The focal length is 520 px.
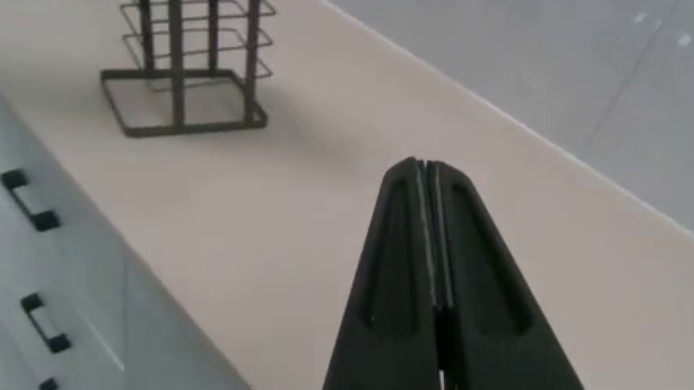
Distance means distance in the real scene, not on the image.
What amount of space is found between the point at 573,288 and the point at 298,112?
340mm

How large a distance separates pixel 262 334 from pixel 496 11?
59.0cm

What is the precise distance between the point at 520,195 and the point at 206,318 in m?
0.366

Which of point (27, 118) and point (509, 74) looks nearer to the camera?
point (27, 118)

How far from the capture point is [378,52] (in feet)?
2.496

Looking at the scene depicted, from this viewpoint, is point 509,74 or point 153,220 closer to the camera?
point 153,220

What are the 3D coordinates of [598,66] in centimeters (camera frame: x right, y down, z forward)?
(33.6, -17.1, 66.0)

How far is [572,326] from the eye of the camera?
0.434m

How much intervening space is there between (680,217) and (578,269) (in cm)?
26.0

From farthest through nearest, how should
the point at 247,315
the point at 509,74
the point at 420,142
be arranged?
the point at 509,74 > the point at 420,142 > the point at 247,315

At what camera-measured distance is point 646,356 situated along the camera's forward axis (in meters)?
0.430

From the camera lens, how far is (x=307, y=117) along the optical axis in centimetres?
57.7

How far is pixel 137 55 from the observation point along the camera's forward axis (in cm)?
58.1

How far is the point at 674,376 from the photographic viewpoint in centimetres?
42.0

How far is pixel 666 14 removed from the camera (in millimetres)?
589

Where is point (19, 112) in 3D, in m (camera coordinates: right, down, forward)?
(-0.283, -0.072, 0.467)

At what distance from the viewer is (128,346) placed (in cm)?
57.8

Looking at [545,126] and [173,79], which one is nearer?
[173,79]

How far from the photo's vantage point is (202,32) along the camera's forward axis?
662 mm

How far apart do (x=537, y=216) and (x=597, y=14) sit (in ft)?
0.981

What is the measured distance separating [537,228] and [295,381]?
0.314 m

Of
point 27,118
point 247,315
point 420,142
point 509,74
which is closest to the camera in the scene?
point 247,315

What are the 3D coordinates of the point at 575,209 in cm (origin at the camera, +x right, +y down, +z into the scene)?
(26.5, 1.8, 57.8)
